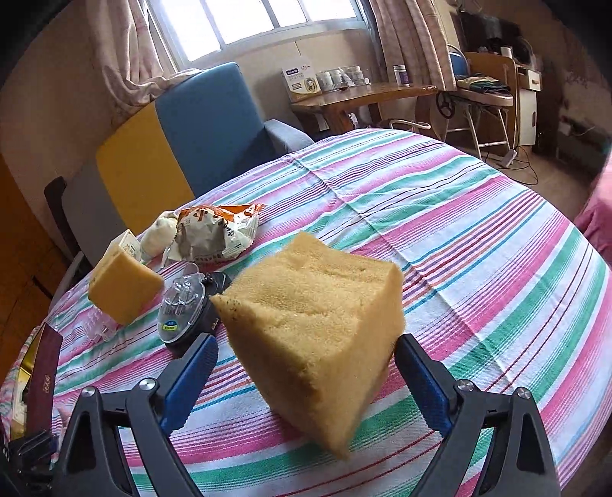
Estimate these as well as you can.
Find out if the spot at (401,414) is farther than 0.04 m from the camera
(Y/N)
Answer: Y
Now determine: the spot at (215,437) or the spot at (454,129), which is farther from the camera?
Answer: That's the spot at (454,129).
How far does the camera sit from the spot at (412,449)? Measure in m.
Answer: About 0.080 m from the camera.
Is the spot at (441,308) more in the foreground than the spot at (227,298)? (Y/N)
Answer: N
